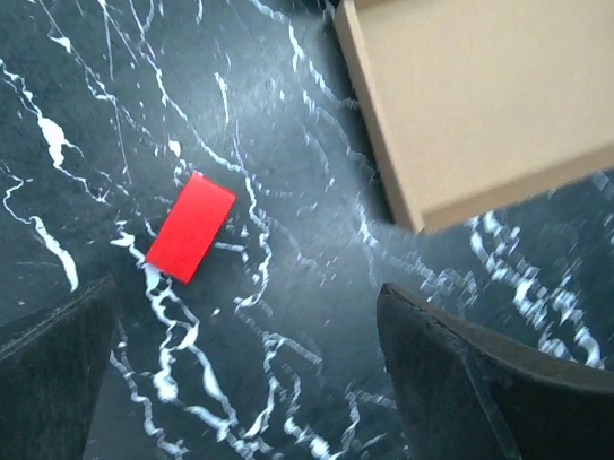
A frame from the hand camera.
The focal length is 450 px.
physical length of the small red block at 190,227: 0.059 m
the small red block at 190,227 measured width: 0.029 m
